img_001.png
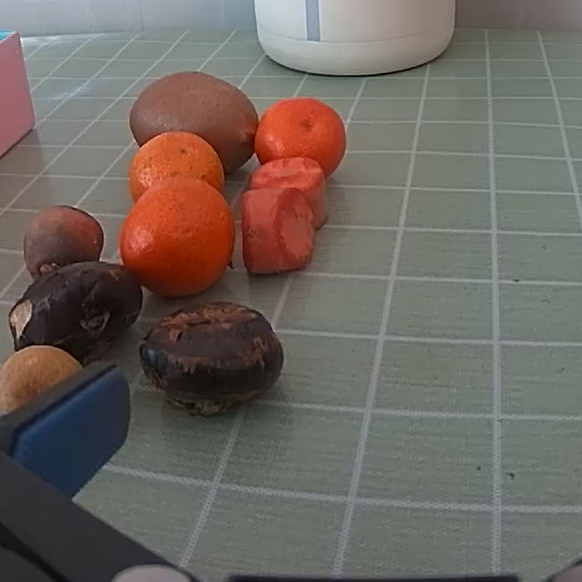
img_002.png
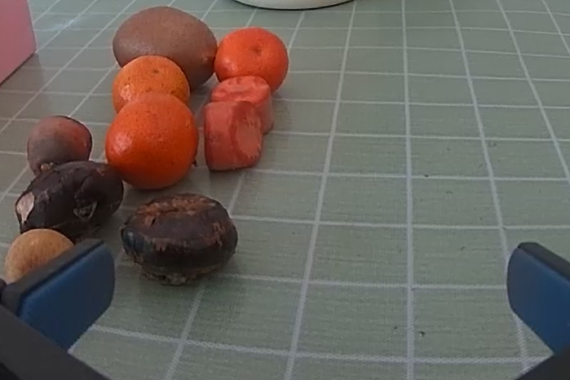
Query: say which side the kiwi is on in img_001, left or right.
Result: left
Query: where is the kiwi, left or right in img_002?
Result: left
